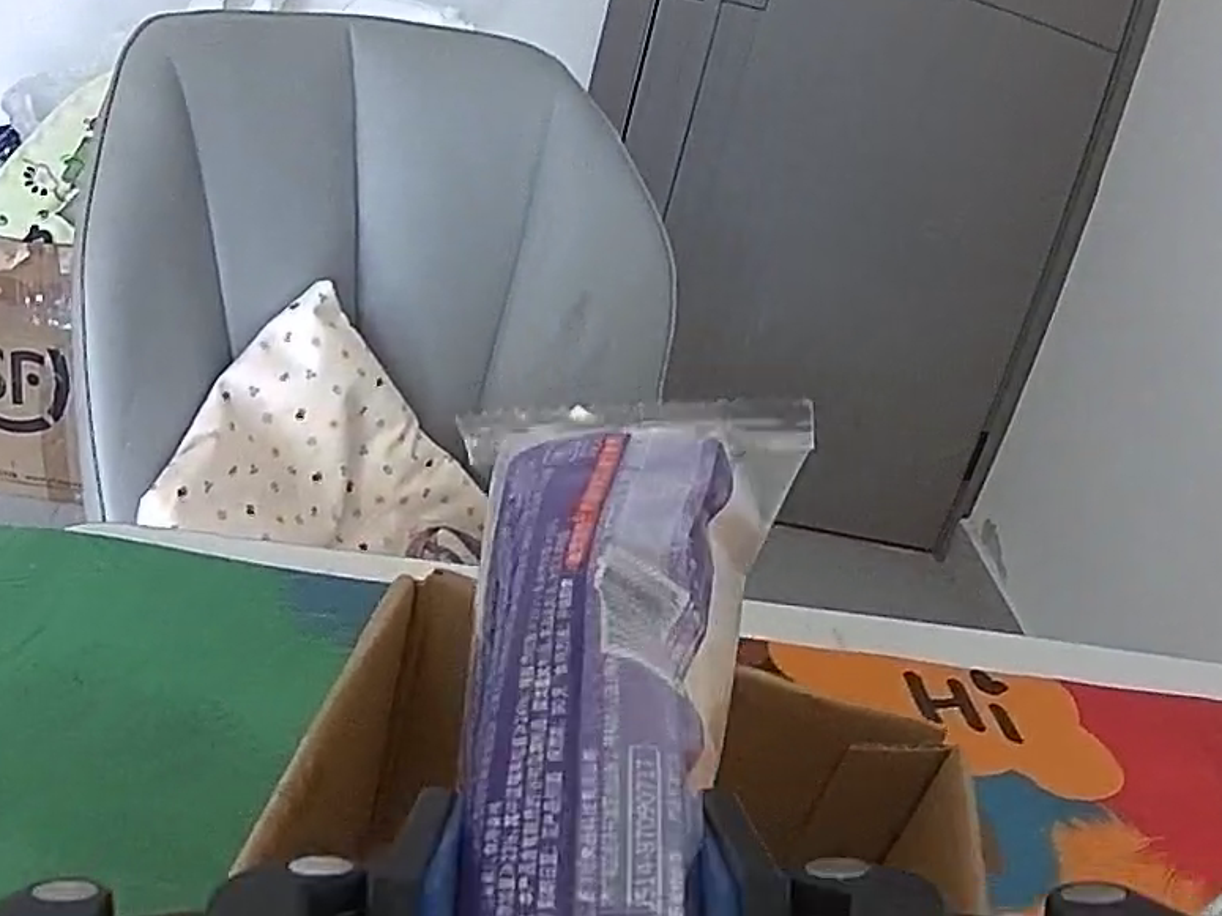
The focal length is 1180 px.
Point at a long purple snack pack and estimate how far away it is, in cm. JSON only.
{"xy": [598, 573], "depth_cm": 15.3}
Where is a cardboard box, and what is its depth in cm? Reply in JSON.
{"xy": [11, 281], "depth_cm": 144.6}
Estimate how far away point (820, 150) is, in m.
1.73
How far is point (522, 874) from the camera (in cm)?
12.9
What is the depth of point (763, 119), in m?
1.70
